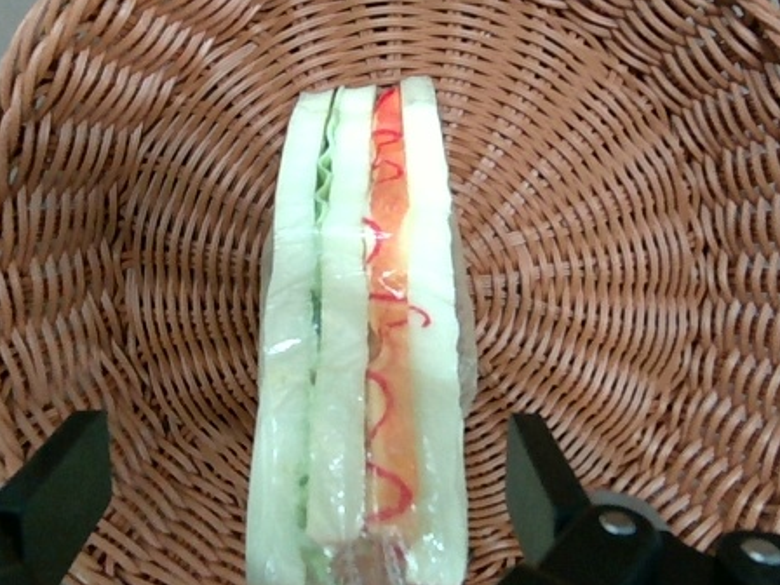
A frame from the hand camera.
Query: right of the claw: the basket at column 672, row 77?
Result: yes
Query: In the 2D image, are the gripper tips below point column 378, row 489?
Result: No.
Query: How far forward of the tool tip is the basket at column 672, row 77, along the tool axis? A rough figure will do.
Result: About 8 centimeters, forward only.
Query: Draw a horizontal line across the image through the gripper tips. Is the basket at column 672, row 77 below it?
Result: No.
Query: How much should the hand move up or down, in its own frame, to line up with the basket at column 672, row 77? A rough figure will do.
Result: Move 8 centimeters up.
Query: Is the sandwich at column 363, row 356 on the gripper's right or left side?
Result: Looks like right.
